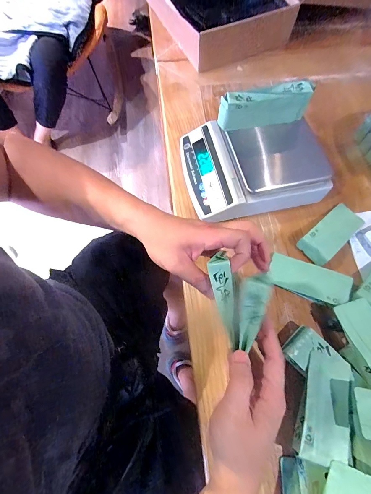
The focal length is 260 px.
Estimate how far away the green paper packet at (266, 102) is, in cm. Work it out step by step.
Opposite edges: (218, 111), (311, 97)
Physical span ≈ 16.1 cm
Span in the image = √((311 - 218)² + (111 - 97)²) = 94 px
Depth = focal length · physical span / span in the image = 260 · 16.1 / 94 = 44.5 cm
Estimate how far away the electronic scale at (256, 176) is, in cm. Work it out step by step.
Opposite edges: (183, 169), (331, 169)
Physical span ≈ 27.5 cm
Span in the image = 331 - 183 = 148 px
Depth = focal length · physical span / span in the image = 260 · 27.5 / 148 = 48.3 cm
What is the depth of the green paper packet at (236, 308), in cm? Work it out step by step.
Opposite edges: (219, 251), (248, 353)
Physical span ≈ 11.5 cm
Span in the image = √((248 - 219)² + (353 - 251)²) = 106 px
Depth = focal length · physical span / span in the image = 260 · 11.5 / 106 = 28.2 cm
